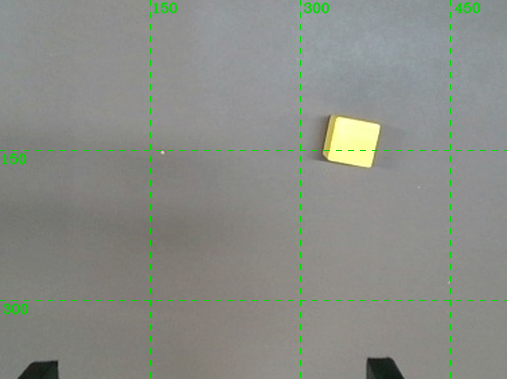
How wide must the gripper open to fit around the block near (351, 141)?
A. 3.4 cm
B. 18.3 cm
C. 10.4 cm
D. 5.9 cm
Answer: D
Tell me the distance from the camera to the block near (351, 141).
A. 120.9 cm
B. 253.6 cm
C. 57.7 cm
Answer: C
